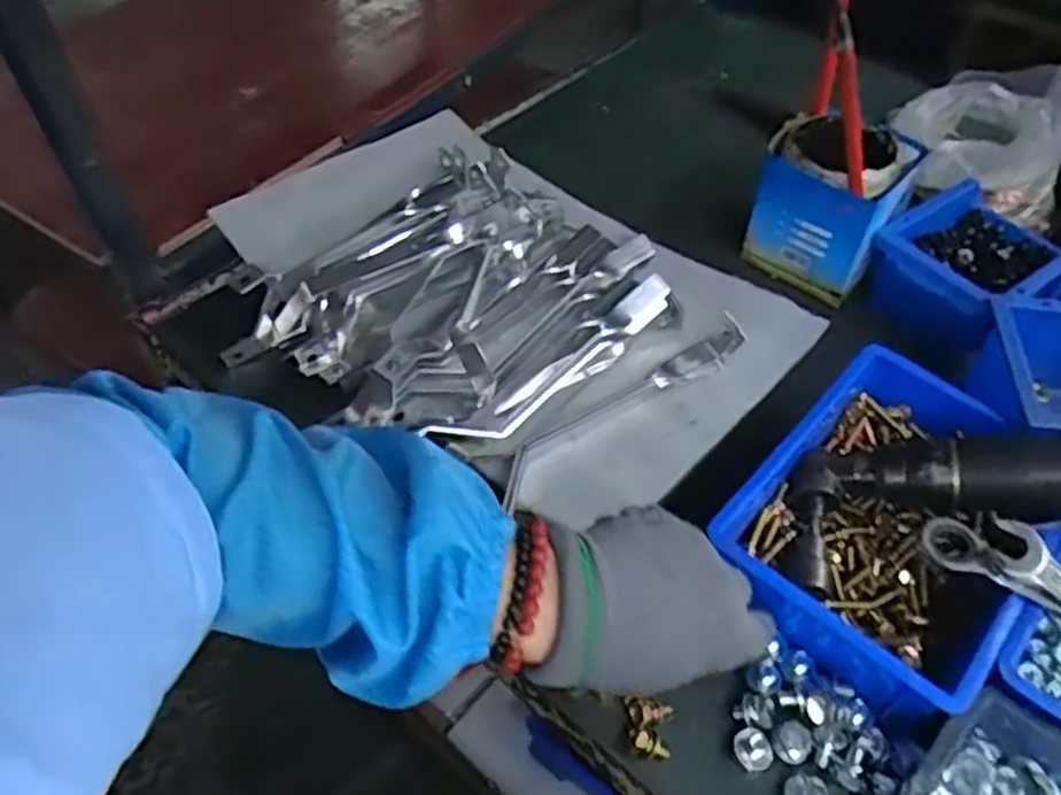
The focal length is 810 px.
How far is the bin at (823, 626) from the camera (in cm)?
48.0
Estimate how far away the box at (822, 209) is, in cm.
63.8
